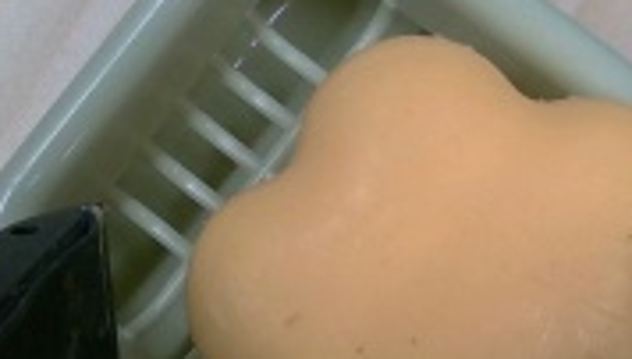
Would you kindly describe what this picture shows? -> A smooth, peach-orange object with rounded lobes rests on a pale green slatted dish, with a dark gripper part visible at the lower left.
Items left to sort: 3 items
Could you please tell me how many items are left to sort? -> There are 3 items left to sort.
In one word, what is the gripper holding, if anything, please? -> Nothing
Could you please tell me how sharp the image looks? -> Slightly blurry and low resolution
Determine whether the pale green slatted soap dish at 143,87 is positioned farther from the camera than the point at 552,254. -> Yes.
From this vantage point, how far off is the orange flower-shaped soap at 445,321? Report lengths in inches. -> 3.1
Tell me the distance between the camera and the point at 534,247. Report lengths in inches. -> 3.1
